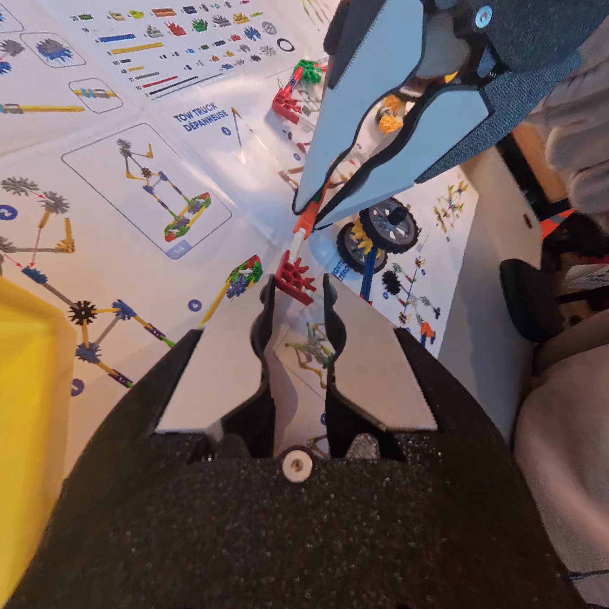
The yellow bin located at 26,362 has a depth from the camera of 6.4cm.
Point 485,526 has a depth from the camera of 4.4cm.
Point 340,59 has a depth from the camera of 11.2cm.
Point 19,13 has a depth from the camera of 12.7cm.
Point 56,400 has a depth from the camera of 7.1cm.
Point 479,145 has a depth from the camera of 12.9cm.
